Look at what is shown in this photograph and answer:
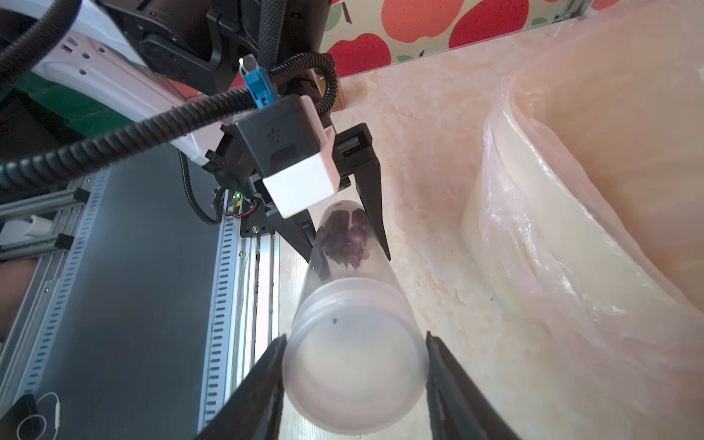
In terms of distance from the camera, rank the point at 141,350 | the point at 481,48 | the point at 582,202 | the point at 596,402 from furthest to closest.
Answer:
the point at 481,48, the point at 141,350, the point at 596,402, the point at 582,202

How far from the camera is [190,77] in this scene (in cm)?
16.9

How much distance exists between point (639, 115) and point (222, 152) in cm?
49.6

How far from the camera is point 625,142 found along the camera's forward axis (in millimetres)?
259

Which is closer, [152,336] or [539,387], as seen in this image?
[539,387]

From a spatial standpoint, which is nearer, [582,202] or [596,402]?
[582,202]

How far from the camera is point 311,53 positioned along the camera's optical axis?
0.15m

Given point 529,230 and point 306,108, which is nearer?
point 306,108

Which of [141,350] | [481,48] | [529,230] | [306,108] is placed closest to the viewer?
[306,108]

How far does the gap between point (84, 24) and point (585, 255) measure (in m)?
0.42

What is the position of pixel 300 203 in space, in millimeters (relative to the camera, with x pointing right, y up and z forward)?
(-25, 4, 118)

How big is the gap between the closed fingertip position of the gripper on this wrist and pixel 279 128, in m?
0.09

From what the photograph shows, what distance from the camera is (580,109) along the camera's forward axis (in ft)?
0.76

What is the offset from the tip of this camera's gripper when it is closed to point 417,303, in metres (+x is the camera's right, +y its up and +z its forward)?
(0.100, -0.084, 0.296)

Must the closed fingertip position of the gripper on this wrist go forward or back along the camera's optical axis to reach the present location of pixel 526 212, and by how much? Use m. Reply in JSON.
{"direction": "forward", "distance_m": 0.088}

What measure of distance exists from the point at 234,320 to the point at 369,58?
64.1cm

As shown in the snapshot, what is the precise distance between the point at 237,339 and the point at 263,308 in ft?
0.21

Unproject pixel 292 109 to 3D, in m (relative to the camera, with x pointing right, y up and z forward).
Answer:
(-0.026, 0.041, 0.105)

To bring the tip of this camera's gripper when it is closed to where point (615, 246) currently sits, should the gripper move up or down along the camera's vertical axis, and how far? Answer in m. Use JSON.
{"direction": "up", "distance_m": 0.032}

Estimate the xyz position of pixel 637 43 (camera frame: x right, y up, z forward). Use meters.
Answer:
(0.221, 0.122, 0.191)

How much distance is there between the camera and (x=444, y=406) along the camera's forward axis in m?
0.08

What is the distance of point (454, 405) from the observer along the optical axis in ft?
0.22

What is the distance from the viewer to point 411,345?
8.8cm

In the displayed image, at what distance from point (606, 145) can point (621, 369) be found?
222 millimetres

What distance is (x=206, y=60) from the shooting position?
0.17 metres

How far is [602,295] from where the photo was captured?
158 mm

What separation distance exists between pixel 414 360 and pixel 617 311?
157mm
